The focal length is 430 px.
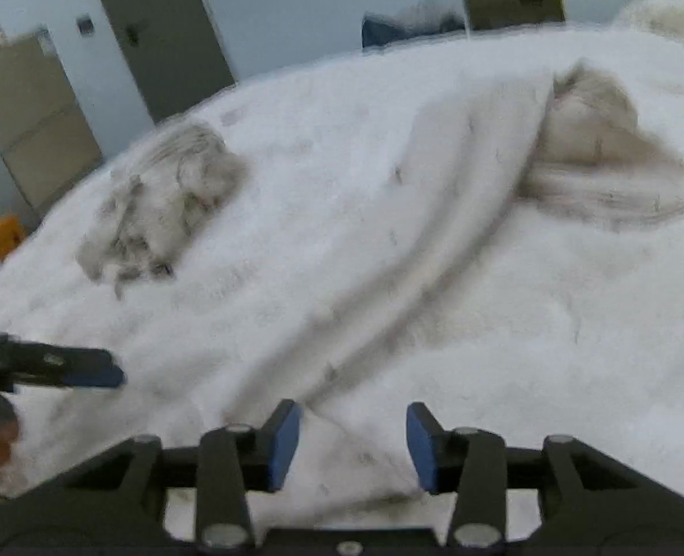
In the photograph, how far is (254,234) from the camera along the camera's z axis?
1.591 feet

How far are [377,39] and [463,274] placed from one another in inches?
71.84

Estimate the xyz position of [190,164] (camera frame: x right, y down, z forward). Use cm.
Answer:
(-19.6, -15.0, 52.4)

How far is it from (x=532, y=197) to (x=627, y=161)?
12.4cm

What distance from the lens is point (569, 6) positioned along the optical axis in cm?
129.5

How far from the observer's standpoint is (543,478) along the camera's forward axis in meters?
0.078

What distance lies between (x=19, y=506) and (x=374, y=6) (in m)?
2.272

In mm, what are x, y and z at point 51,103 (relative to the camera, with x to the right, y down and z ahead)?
(-1007, -633, 1159)

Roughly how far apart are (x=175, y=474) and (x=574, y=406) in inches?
8.59

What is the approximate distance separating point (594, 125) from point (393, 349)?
31.2 cm

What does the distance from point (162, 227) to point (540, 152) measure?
44.2 centimetres

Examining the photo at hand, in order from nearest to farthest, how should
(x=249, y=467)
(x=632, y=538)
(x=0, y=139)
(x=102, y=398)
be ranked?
(x=632, y=538) → (x=249, y=467) → (x=102, y=398) → (x=0, y=139)

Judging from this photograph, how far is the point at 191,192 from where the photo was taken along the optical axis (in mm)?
500

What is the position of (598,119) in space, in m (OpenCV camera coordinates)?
(0.259, -0.169, 0.363)

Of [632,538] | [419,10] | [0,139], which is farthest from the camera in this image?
[419,10]

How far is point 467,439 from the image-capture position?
0.301 feet

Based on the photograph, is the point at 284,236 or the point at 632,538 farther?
the point at 284,236

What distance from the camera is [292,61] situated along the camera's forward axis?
2.222m

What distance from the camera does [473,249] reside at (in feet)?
1.141

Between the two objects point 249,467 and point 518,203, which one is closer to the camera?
point 249,467

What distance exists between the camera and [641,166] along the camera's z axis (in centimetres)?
36.1

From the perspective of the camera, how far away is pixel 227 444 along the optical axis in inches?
3.43

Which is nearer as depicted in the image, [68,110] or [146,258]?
[146,258]
